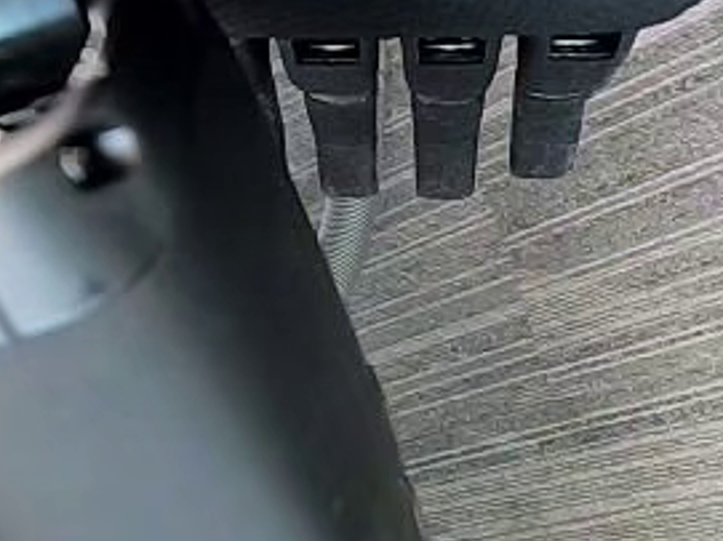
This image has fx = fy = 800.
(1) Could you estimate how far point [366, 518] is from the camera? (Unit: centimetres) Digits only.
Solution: 7.1
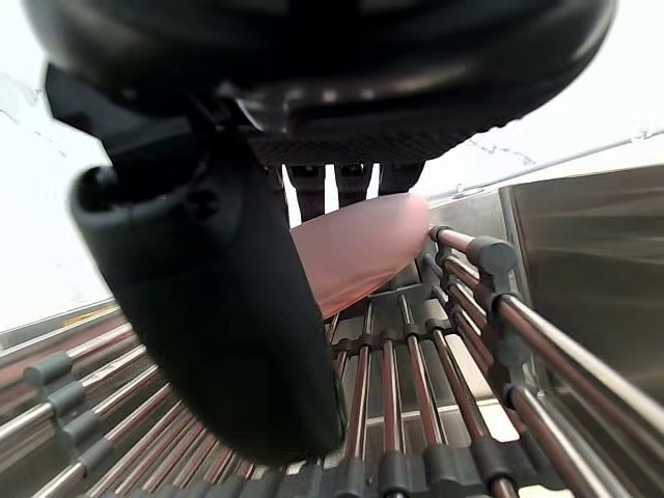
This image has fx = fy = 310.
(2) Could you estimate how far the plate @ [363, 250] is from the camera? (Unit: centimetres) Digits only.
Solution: 11.9
